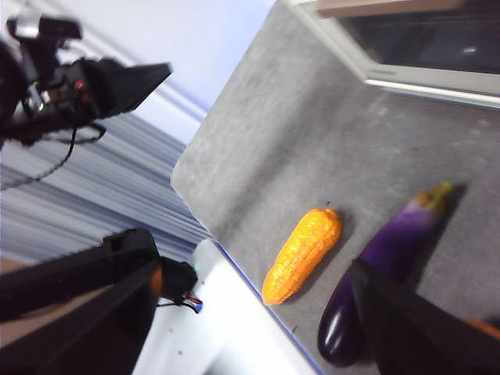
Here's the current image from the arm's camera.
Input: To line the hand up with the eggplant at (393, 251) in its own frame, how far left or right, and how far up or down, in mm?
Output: Right 128 mm, down 105 mm
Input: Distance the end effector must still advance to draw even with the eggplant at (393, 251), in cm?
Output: 18.3 cm
